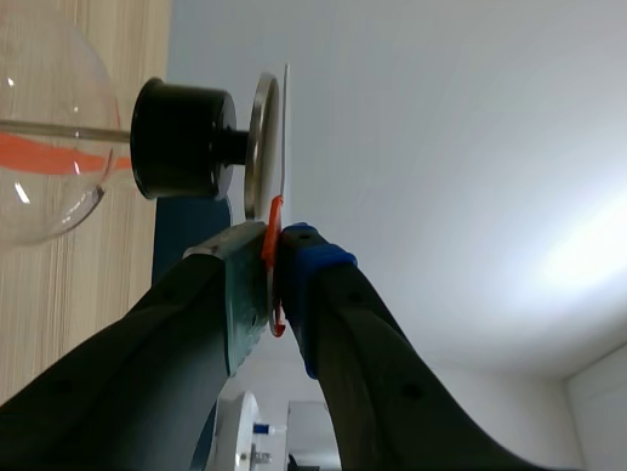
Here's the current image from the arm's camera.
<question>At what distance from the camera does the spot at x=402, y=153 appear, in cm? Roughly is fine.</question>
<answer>137 cm</answer>
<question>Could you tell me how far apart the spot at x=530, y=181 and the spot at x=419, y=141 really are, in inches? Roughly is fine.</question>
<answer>16 in</answer>
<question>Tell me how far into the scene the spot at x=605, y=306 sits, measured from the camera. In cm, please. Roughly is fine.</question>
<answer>207 cm</answer>
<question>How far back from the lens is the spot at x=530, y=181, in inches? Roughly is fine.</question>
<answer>57 in</answer>
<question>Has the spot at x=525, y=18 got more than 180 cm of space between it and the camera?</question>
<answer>no</answer>
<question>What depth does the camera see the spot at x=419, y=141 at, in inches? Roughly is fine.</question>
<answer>52 in</answer>
